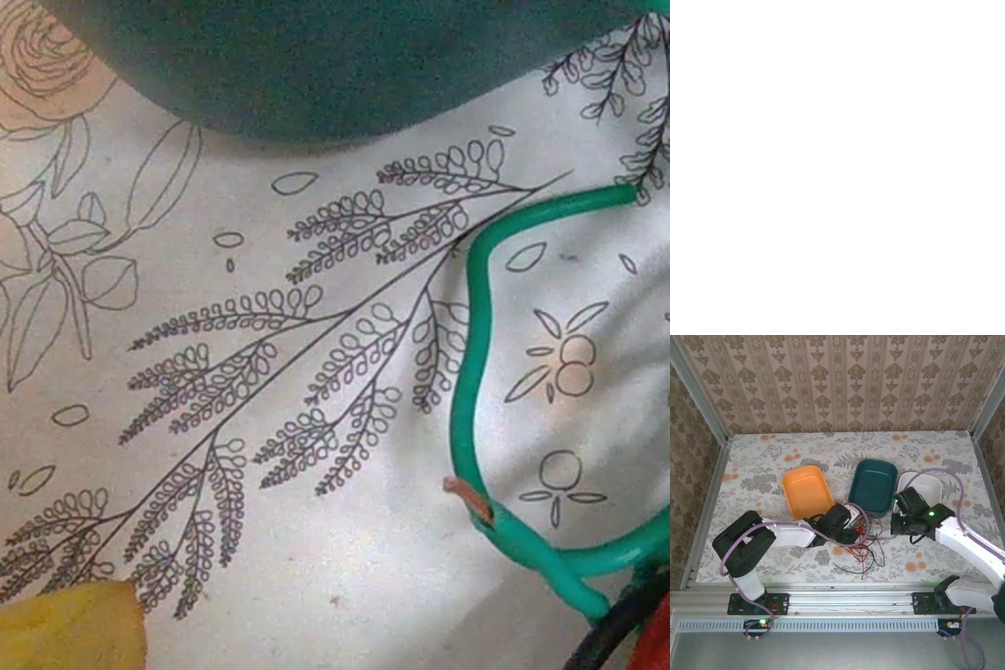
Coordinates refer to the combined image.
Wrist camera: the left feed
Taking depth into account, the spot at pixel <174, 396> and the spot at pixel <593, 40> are eight centimetres apart.
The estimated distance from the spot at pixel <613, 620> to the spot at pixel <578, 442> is two centimetres.
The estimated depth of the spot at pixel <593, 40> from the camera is eleven centimetres.
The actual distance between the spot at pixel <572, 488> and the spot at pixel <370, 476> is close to three centimetres.
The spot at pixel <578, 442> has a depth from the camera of ten centimetres.
